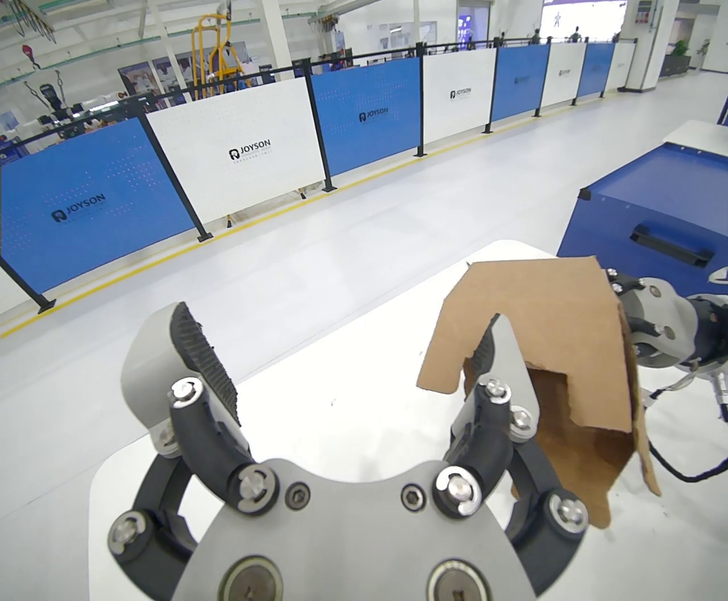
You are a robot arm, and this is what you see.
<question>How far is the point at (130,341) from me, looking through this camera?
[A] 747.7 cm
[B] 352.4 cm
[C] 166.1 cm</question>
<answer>C</answer>
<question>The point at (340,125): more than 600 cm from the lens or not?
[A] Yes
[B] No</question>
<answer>B</answer>
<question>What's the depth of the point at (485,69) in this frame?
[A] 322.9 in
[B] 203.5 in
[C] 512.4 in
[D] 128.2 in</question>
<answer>D</answer>
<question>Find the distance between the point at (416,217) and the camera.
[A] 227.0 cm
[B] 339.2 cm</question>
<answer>A</answer>
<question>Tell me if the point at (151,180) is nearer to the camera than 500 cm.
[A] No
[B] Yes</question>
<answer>B</answer>
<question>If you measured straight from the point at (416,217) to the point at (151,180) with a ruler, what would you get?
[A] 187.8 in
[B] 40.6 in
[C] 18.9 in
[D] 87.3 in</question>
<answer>D</answer>
